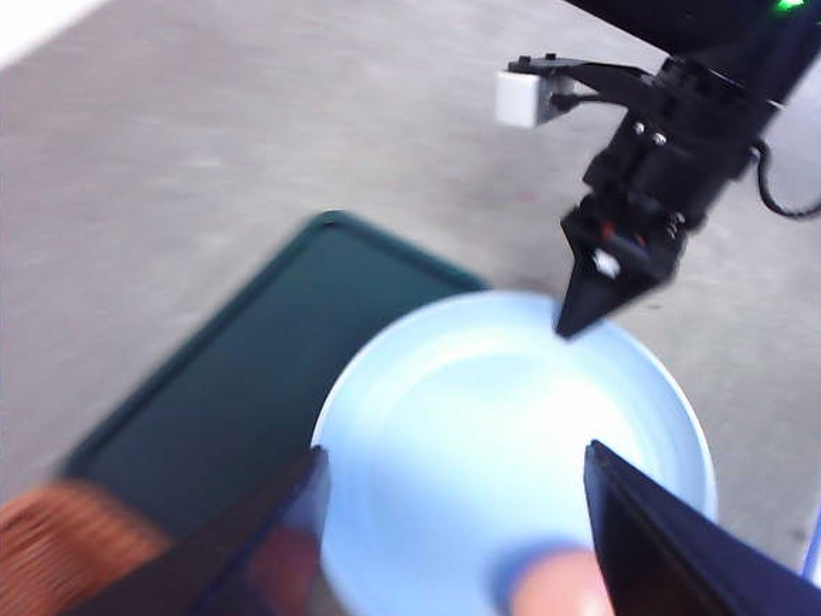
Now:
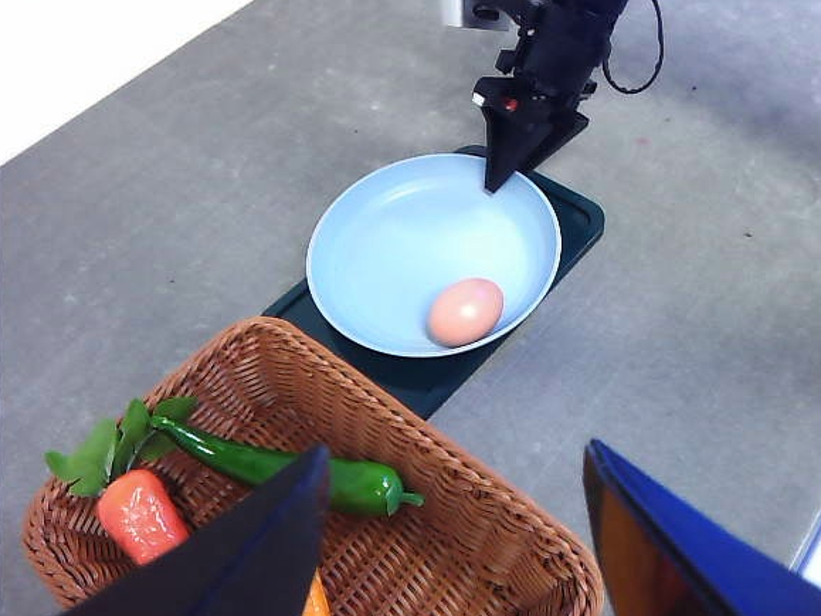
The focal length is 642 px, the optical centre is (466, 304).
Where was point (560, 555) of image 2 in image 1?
out of view
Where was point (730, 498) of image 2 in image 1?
out of view
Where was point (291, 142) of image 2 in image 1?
[100, 212]
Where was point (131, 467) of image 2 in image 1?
out of view
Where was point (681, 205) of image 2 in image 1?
hidden
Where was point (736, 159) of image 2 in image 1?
hidden
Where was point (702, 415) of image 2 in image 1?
hidden
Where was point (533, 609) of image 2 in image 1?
out of view
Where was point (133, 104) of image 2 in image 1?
out of view
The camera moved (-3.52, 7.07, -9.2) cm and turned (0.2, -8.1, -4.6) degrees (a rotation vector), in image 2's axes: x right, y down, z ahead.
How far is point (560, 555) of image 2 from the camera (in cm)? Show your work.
Match in image 1: out of view, so can't triangulate
Depth by eye ≈ 33.5 cm
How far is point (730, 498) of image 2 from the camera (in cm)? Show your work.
Match in image 1: out of view, so can't triangulate
Depth by eye ≈ 40.2 cm
